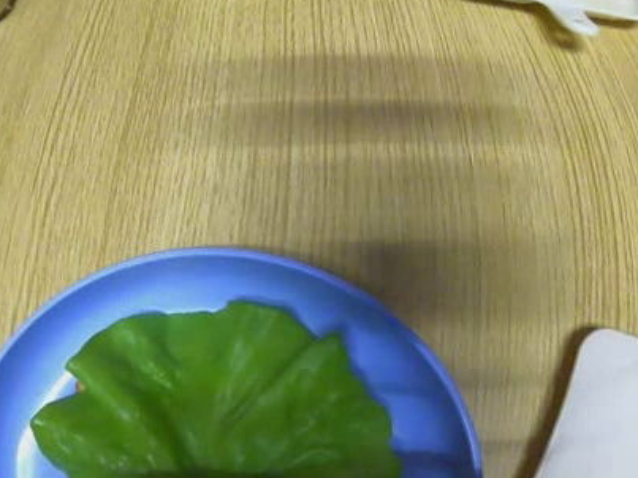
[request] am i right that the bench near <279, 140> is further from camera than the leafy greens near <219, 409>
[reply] Yes
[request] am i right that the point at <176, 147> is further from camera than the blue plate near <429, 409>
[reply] Yes
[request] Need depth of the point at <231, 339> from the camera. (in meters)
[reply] 0.178 meters or so.
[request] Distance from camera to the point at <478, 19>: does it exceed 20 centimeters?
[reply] Yes
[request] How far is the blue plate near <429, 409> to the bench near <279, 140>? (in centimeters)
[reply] I'd say 14.8 centimeters.
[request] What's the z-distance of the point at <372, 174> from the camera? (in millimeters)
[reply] The point at <372, 174> sits about 228 millimeters away.
